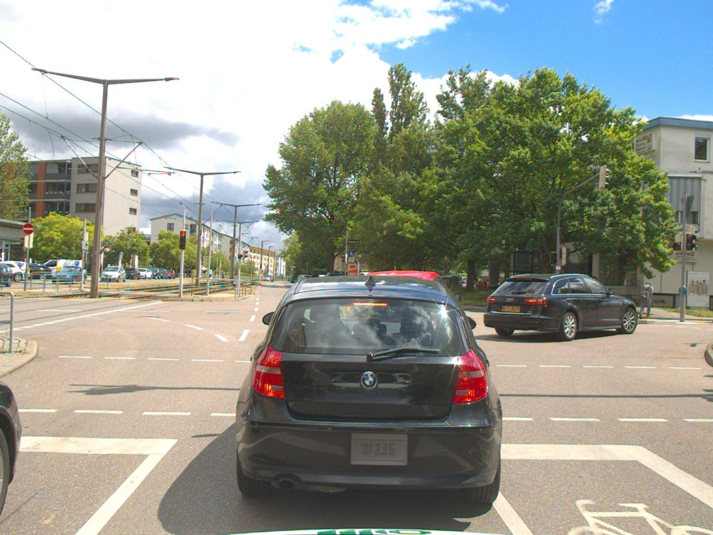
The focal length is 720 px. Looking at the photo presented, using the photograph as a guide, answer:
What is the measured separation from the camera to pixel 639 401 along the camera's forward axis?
27.9 ft

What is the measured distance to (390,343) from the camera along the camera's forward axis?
4301mm

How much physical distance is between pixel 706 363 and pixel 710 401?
4.07m

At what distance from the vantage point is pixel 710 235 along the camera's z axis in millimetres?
43475

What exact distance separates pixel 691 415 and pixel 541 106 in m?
32.9

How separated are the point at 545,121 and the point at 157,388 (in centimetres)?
3715

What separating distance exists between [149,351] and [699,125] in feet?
132

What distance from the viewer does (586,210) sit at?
1365 inches

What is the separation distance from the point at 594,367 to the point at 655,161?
117 feet

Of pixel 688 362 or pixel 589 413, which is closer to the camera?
pixel 589 413

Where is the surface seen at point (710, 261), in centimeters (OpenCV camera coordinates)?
(2165, -34, 4470)

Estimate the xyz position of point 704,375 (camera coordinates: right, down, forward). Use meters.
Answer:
(5.13, 1.51, 10.77)

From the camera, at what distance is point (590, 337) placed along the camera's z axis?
55.7 ft

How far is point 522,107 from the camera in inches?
1564

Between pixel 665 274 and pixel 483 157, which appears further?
pixel 665 274

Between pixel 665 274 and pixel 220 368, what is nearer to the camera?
pixel 220 368

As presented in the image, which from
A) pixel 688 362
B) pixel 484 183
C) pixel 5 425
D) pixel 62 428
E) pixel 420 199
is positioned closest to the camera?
pixel 5 425

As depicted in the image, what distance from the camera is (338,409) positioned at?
4.19m

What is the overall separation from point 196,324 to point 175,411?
38.7 ft

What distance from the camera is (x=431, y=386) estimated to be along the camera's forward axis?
13.7 feet

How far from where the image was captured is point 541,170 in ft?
131

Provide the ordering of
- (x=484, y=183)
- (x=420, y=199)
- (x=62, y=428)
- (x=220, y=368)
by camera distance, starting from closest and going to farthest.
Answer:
1. (x=62, y=428)
2. (x=220, y=368)
3. (x=484, y=183)
4. (x=420, y=199)

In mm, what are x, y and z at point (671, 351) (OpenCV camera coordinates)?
(6036, 1529, 13995)
